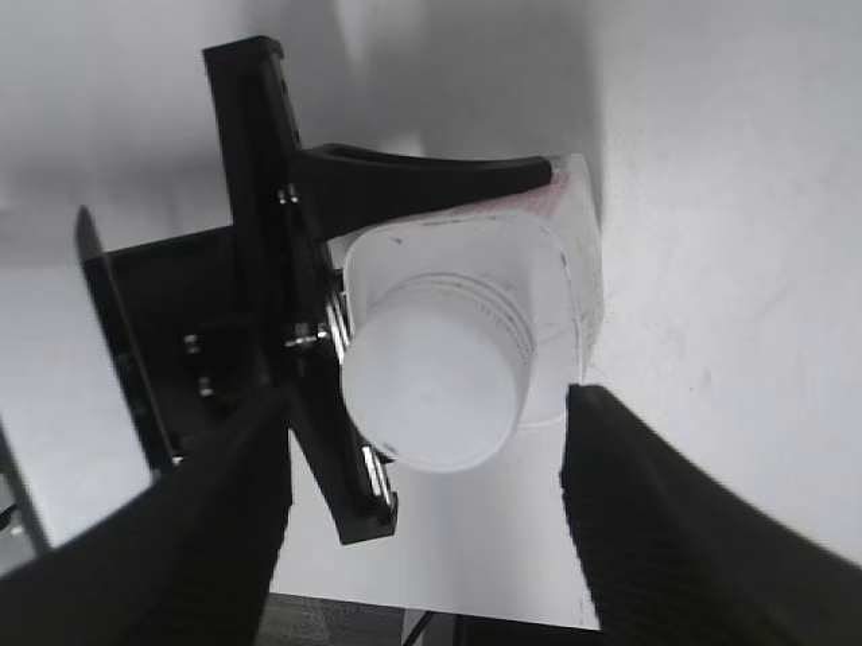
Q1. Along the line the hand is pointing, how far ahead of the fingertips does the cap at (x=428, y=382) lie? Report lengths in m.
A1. Roughly 0.022 m.

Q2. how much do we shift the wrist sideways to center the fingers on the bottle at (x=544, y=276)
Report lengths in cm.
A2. 2.9 cm to the right.

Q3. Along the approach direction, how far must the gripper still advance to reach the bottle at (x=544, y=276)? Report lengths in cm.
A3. Roughly 4.8 cm.

